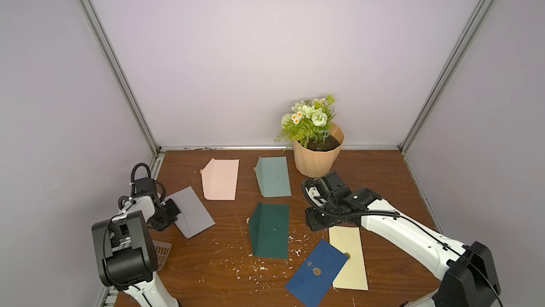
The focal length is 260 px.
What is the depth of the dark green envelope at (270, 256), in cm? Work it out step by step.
Opposite edges: (252, 254), (288, 259)
True size ~ 12.7 cm
Size in the image = sqrt((288 - 252)**2 + (259 - 254)**2) = 36 px
Distance = focal length * true size / size in the image = 260 * 12.7 / 36 = 91.7 cm
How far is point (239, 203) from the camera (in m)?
1.048
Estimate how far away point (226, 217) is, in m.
1.011
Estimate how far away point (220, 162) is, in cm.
120.1
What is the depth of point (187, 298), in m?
0.834
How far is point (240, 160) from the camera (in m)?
1.195
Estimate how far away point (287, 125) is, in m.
0.949
